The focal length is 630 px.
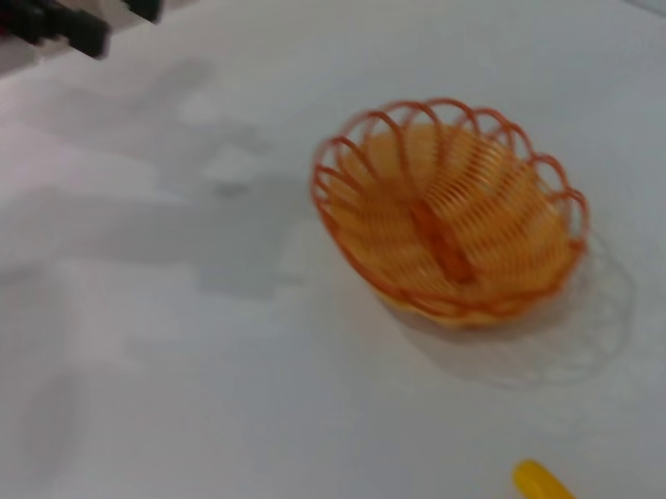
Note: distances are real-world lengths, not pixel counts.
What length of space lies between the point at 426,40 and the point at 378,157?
194 millimetres

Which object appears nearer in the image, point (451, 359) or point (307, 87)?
point (451, 359)

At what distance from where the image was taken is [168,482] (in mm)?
296

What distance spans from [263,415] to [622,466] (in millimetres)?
162

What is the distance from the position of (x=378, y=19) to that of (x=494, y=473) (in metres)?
0.454

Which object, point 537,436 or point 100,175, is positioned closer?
point 537,436

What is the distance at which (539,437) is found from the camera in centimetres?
27.7

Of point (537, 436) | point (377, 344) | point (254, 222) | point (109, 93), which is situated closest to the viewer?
point (537, 436)

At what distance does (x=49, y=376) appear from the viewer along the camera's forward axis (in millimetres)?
359

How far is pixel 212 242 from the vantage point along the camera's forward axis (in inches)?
16.30

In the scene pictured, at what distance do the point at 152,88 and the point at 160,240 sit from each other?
0.729ft

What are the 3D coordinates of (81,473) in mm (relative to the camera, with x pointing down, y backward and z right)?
(109, -309, -125)

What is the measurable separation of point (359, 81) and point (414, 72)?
46mm

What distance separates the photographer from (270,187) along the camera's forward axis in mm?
444

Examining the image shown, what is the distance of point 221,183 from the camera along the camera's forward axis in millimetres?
459

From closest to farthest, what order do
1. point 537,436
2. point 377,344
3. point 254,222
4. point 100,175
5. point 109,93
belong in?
point 537,436 < point 377,344 < point 254,222 < point 100,175 < point 109,93

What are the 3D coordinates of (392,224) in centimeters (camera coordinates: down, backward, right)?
(-1.6, -38.3, 3.3)

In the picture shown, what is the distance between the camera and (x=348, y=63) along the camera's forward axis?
549 millimetres

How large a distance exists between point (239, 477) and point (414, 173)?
217mm

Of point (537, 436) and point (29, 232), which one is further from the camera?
point (29, 232)

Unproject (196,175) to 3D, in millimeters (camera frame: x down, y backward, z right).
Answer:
(-57, -473, -107)

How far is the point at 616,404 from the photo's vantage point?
0.920 ft

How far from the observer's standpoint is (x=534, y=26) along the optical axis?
52.9 cm
